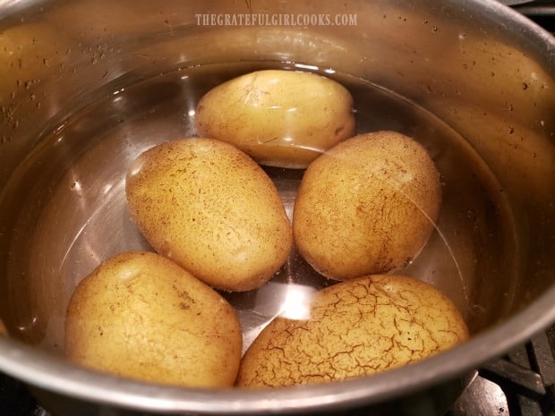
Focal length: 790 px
the potato at (354,334) depth (from camera): 31cm.
est. length of the potato at (354,334): 9cm.
